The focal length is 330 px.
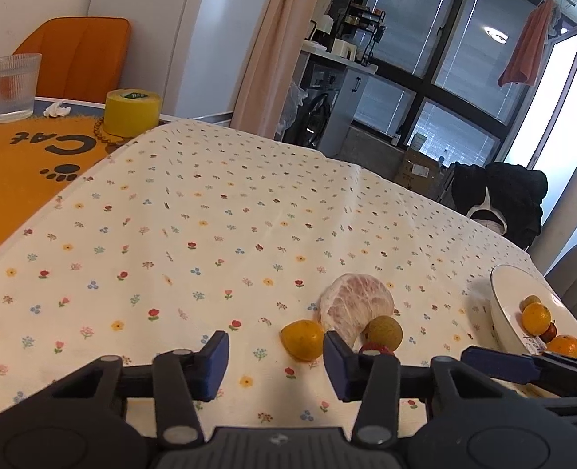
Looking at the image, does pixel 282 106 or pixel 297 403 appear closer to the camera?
pixel 297 403

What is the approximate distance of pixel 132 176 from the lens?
11.11 inches

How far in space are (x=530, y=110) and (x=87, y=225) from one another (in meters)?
2.74

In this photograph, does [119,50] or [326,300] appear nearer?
[326,300]

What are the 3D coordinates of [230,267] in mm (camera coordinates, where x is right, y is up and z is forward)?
(-42, -24, 239)

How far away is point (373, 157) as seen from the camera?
8.988 feet

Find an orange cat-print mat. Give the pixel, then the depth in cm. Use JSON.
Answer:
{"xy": [1, 159], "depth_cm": 26.3}

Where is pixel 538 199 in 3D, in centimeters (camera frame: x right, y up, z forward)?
(103.1, 16.6, 107.5)

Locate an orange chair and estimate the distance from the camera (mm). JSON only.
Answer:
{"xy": [77, 52], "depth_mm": 747}

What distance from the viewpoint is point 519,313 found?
1.051ft

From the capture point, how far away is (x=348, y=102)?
2.32m

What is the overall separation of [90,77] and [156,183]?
78.0 centimetres

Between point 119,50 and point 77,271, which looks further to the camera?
point 119,50

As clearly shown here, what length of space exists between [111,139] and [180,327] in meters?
0.31

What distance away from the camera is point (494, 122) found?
222.3cm

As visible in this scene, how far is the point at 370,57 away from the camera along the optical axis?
2.49 meters

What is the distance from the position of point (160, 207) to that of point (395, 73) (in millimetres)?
2795

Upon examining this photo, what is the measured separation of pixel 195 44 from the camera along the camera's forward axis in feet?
2.57

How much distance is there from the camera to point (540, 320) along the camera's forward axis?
28.2cm
